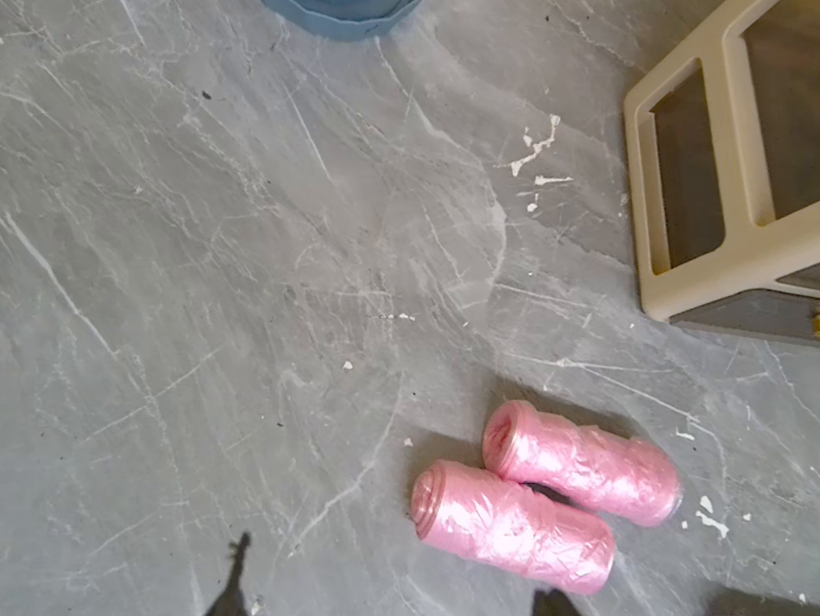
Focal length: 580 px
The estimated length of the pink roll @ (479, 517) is 10.3 centimetres.
